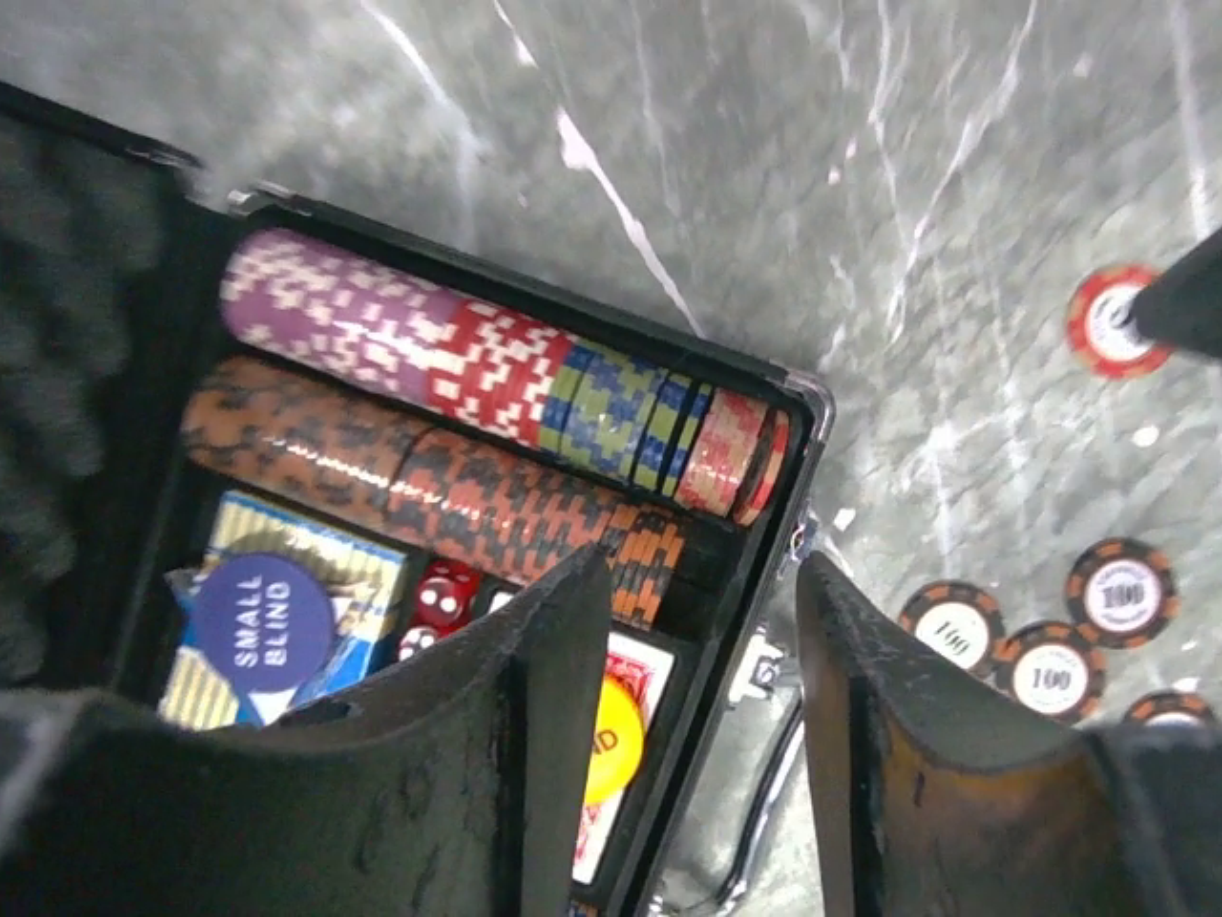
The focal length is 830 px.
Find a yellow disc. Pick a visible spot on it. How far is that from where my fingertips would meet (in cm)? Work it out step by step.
Where the fingertips would meet: pixel (703, 560), depth ≈ 14.9 cm
Yellow disc: pixel (617, 730), depth ≈ 27.5 cm
Ahead = object depth - fingertip depth = 27.5 - 14.9 = 12.6 cm
Right of the fingertips ≈ -3.4 cm
Down from the fingertips ≈ 7.2 cm
Distance = √(ahead² + right² + down²) = √(12.6² + (-3.4)² + 7.2²) = 14.9 cm
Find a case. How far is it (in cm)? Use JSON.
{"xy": [140, 507], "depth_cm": 26.7}
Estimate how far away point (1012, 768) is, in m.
0.04
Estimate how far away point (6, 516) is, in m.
0.25
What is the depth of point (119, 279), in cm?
25.0
